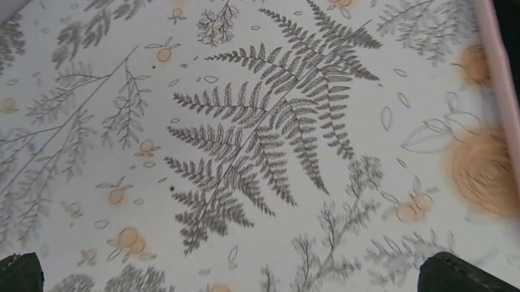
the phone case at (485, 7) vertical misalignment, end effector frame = up by 0.04 meters
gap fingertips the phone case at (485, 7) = 0.20 meters
